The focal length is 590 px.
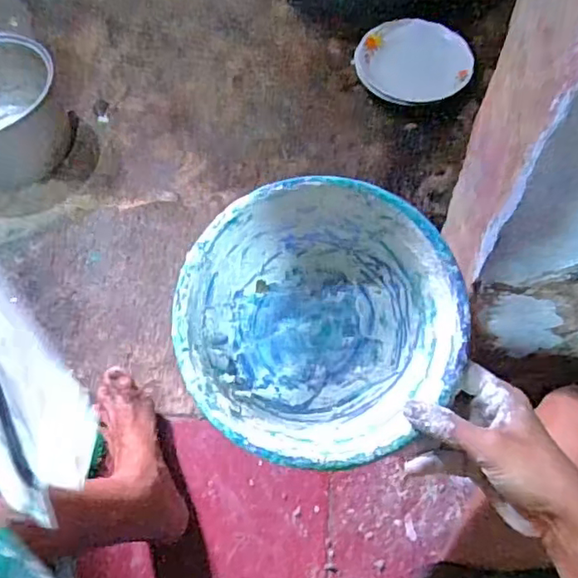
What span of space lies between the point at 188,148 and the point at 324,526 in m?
0.701

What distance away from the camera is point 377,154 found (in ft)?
3.468

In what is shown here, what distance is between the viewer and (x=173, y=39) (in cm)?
126.3

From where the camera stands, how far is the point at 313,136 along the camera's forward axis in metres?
1.087

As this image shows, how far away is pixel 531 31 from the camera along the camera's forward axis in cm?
38.5

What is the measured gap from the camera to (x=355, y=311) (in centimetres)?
47.3

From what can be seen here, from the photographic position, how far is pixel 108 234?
0.975m

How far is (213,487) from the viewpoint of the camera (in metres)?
0.743

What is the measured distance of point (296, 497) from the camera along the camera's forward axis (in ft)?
2.425

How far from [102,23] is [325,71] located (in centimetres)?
50.5

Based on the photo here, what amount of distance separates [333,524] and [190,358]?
1.382 ft

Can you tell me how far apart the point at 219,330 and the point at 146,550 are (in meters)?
0.402

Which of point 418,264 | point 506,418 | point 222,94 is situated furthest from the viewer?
point 222,94

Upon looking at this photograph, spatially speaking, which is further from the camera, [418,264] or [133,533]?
[133,533]

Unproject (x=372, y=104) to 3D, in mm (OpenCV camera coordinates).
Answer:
(156, -346, 1106)

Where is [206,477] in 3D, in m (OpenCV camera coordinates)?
(-0.105, 0.240, 0.749)

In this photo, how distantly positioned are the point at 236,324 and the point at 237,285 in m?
0.031

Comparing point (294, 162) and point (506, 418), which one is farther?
point (294, 162)

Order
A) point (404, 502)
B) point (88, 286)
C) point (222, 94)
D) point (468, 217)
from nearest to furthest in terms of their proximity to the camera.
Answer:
point (468, 217), point (404, 502), point (88, 286), point (222, 94)

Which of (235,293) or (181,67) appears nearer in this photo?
(235,293)

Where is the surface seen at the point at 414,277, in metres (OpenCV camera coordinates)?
(0.096, -0.009, 0.451)

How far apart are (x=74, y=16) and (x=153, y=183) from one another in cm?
53.8

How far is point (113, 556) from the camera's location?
2.296 ft
